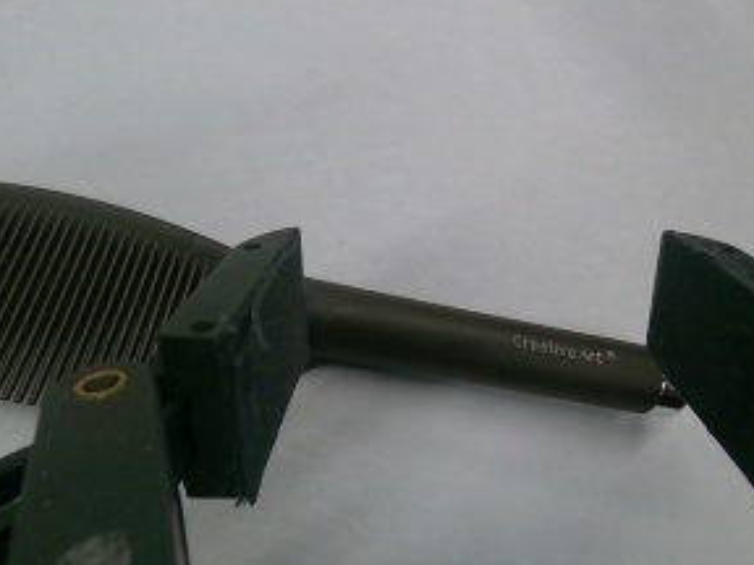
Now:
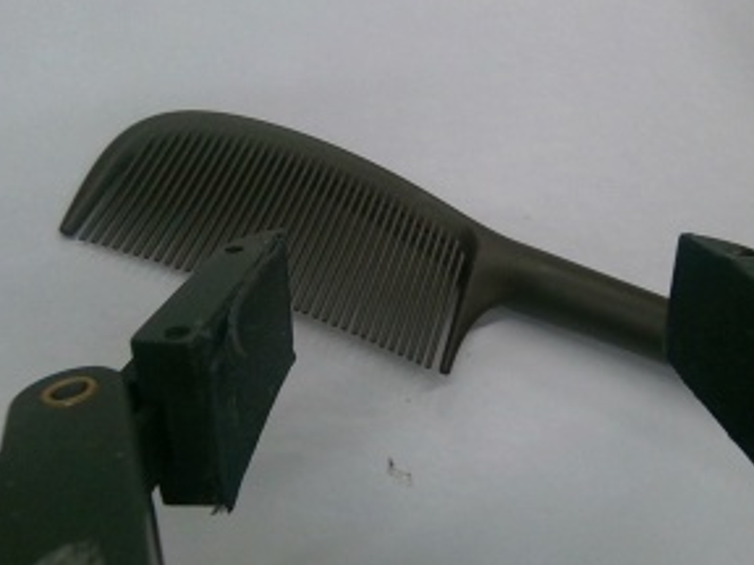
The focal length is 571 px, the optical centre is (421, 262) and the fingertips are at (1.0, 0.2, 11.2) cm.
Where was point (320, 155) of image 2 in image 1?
[81, 215]
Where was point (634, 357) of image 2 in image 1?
[480, 388]
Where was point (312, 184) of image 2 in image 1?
[74, 252]
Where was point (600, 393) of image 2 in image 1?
[439, 430]
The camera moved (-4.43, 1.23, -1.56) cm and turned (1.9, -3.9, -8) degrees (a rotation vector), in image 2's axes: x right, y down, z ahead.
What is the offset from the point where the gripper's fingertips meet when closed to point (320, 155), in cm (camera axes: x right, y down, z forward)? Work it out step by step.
In image 1: (81, 215)
Lens distortion: small
Without the rotation = (81, 215) rotated by (-1.9, 3.9, 8) degrees = (141, 193)
Disparity in x = 141 − 320 = -179 px
Pixels from centre = 141 − 421 = -280 px
Depth = (focal length × move right − pixels from centre × move ahead) ÷ disparity = (571 × (-4.43) − (-280) × (-1.56)) ÷ (-179) = (-2529.53 − 436.8) ÷ (-179) = -2966.33 ÷ (-179) = 16.6 cm
Right of the camera = (x − centre x) × depth ÷ focal length = (320 − 421) × 16.6 ÷ 571 = -2.9 cm
Down from the camera = (y − centre y) × depth ÷ focal length = (155 − 262) × 16.6 ÷ 571 = -3.1 cm
Offset = (right, down, depth) − fingertips = (-2.9, -3.1, 16.6) − (1.0, 0.2, 11.2) = (-3.9, -3.3, 5.4) cm
Is that point where the fingertips would close? no
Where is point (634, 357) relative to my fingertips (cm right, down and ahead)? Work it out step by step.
In image 1: (480, 388)
Lens distortion: small
Without the rotation = (480, 388) rotated by (-1.9, 3.9, 8) degrees = (500, 419)
Disparity in x = 500 − 634 = -134 px
Pixels from centre = 500 − 421 = 79 px
Depth = (focal length × move right − pixels from centre × move ahead) ÷ disparity = (571 × (-4.43) − 79 × (-1.56)) ÷ (-134) = (-2529.53 − (-123.24)) ÷ (-134) = -2406.29 ÷ (-134) = 18.0 cm
Right of the camera = (x − centre x) × depth ÷ focal length = (634 − 421) × 18.0 ÷ 571 = 6.7 cm
Down from the camera = (y − centre y) × depth ÷ focal length = (357 − 262) × 18.0 ÷ 571 = 3.0 cm
Offset = (right, down, depth) − fingertips = (6.7, 3.0, 18.0) − (1.0, 0.2, 11.2) = (5.7, 2.8, 6.8) cm
Is that point where the fingertips would close? no
